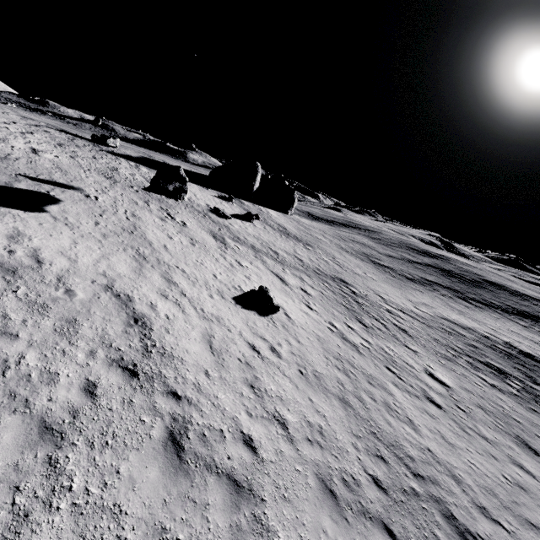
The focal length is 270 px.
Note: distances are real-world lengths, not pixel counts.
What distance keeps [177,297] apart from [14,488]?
25.0 feet

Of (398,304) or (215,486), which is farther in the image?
(398,304)

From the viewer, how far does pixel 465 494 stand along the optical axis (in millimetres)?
8992

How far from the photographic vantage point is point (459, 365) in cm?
1938

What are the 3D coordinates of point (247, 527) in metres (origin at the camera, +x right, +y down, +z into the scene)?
(-0.45, 5.24, 5.49)

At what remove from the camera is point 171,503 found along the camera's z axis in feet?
17.3

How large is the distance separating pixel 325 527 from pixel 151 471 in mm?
4144

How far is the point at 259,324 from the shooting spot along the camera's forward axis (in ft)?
42.5

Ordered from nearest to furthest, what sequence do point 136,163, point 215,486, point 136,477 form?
point 136,477
point 215,486
point 136,163

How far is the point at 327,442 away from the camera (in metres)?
8.43

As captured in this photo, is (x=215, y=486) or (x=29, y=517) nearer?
(x=29, y=517)

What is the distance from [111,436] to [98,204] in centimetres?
1486

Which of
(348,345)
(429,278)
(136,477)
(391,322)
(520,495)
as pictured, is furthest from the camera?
(429,278)

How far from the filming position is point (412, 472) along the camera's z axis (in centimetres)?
888

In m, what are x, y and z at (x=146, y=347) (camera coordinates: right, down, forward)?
(-3.84, 2.40, 8.38)

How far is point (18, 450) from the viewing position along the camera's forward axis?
486 cm

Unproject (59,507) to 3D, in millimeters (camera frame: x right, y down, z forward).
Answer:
(-3499, 3948, 4488)

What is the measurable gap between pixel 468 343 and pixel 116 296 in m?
28.5

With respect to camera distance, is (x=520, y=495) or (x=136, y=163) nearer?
(x=520, y=495)

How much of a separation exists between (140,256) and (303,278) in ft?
46.1

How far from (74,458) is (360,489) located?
7.11 metres

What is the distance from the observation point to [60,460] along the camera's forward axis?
502 cm

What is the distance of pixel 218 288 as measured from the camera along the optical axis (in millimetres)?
14328
